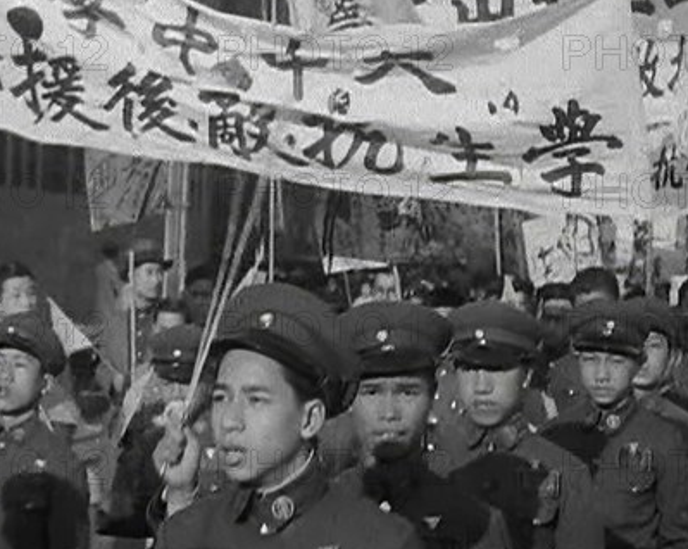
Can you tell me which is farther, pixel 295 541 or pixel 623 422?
pixel 623 422

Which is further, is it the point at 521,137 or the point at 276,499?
the point at 521,137

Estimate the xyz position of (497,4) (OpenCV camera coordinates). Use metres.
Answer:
(0.76, -1.33, 8.68)

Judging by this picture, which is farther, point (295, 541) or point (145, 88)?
point (145, 88)

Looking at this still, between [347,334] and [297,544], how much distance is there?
3.50 ft

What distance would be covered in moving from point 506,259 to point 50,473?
11.0m

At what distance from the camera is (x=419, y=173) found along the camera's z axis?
6.58 metres

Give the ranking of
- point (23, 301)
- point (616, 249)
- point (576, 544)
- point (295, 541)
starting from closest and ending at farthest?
1. point (295, 541)
2. point (576, 544)
3. point (23, 301)
4. point (616, 249)

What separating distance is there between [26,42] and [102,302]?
7.52 metres

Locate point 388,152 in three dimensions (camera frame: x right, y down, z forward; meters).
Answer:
(0.17, -0.45, 6.55)

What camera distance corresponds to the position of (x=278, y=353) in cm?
355

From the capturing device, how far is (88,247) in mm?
15668

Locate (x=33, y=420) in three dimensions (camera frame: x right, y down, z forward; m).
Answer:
(-1.04, 0.49, 5.89)

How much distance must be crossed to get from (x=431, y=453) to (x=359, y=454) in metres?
0.32

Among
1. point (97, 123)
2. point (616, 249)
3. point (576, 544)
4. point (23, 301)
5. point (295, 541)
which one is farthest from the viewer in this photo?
point (616, 249)

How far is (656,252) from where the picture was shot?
50.0 ft

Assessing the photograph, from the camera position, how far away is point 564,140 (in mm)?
6594

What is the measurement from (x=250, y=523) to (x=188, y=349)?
350 centimetres

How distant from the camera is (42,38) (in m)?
6.31

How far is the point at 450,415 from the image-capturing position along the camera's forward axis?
647 centimetres

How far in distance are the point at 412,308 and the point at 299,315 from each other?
4.34 feet

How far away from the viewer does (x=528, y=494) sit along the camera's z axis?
5126 millimetres

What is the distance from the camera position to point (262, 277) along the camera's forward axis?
31.3 feet
